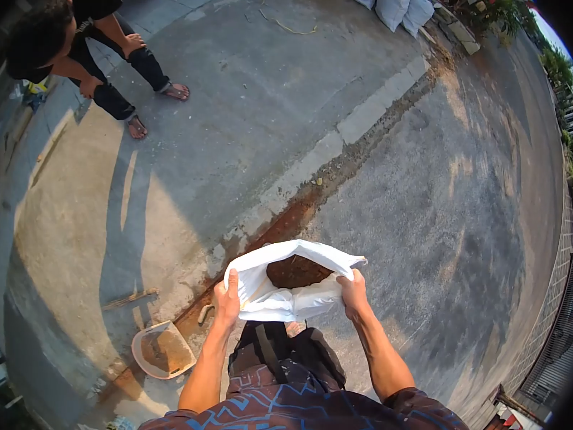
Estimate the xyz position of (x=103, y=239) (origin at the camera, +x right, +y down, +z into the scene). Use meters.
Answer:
(-1.178, 0.151, 1.056)

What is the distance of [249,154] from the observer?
1.23m

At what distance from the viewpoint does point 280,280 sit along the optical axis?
818mm

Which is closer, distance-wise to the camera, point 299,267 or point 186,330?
point 299,267

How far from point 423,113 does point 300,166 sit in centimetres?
116.5

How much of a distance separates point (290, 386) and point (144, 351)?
4.606ft

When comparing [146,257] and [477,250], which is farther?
[477,250]

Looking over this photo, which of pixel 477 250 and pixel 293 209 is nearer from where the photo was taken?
pixel 293 209

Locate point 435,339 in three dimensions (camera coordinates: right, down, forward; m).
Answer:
(1.377, 1.108, 1.420)

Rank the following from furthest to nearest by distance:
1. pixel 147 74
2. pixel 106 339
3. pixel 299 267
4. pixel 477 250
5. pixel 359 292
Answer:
pixel 477 250
pixel 106 339
pixel 147 74
pixel 299 267
pixel 359 292

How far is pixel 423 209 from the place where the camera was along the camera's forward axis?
139.0 centimetres

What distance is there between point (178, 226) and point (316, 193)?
0.85 meters

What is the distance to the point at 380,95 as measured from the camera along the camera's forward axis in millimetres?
1337

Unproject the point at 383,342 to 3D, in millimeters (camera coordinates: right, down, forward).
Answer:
(205, 260, 368)

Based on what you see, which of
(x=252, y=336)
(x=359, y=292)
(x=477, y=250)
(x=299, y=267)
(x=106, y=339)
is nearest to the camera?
(x=359, y=292)

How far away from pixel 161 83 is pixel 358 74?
4.310ft

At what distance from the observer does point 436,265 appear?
1.42m

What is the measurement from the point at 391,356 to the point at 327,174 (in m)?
1.10

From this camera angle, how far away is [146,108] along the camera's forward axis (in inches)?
43.38

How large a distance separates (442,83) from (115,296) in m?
3.22

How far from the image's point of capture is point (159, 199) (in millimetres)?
1148

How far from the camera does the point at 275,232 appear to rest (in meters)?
1.29

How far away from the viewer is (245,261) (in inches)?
17.95
